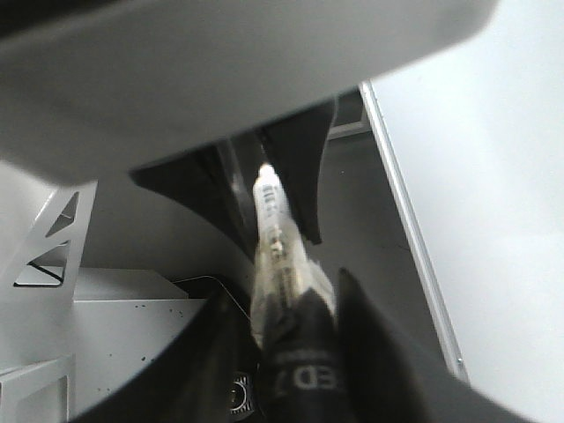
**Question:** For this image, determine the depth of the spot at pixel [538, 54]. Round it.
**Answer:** 31 cm

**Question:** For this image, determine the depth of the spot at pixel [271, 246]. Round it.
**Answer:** 15 cm

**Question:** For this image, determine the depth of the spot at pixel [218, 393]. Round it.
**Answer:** 7 cm

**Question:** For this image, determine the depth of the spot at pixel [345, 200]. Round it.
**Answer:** 117 cm

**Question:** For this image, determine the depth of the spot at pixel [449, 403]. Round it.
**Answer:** 6 cm

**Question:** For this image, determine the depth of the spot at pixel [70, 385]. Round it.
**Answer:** 49 cm

